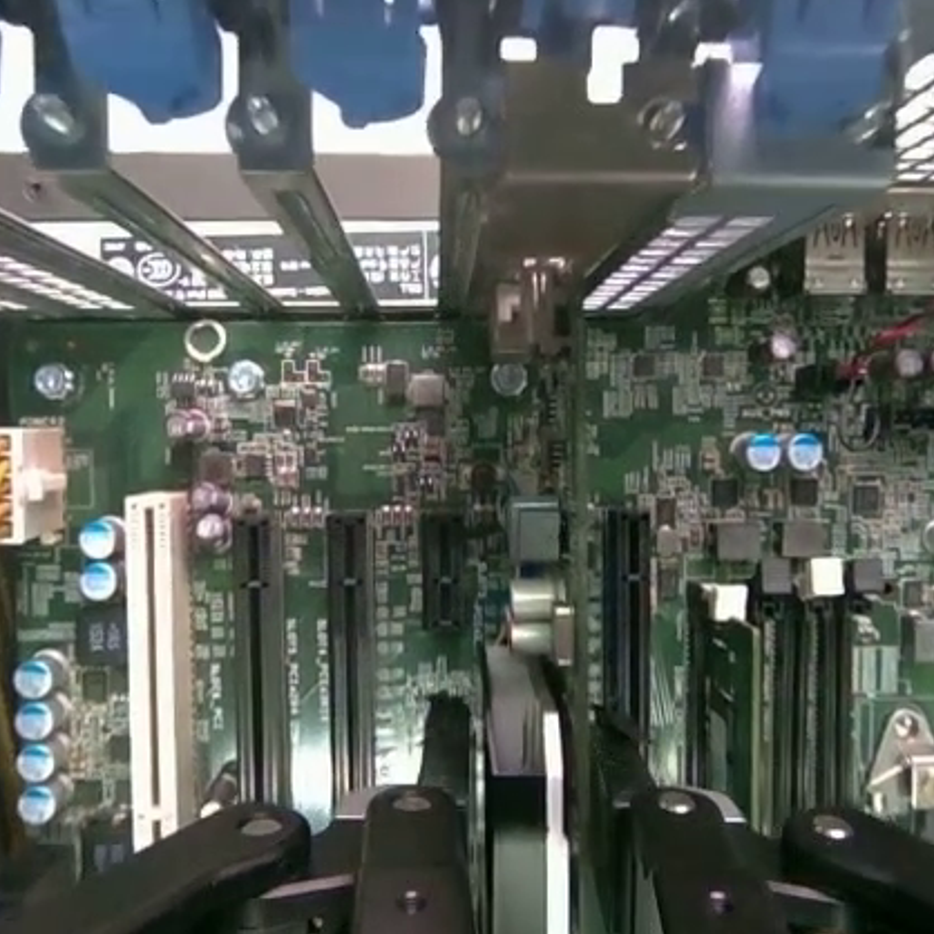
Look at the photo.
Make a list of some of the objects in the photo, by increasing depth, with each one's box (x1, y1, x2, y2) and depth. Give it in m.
white expansion slot: [125, 492, 197, 849], 0.183 m
blue silver capacitor: [18, 775, 74, 827], 0.186 m
blue silver capacitor: [11, 648, 69, 702], 0.187 m
blue silver capacitor: [78, 516, 125, 561], 0.188 m
blue silver capacitor: [78, 561, 121, 603], 0.188 m
black expansion slot: [232, 516, 290, 804], 0.193 m
black expansion slot: [601, 509, 652, 737], 0.193 m
blue silver capacitor: [731, 433, 784, 474], 0.195 m
blue silver capacitor: [784, 433, 825, 474], 0.195 m
black expansion slot: [418, 512, 469, 632], 0.195 m
black expansion slot: [326, 512, 375, 804], 0.196 m

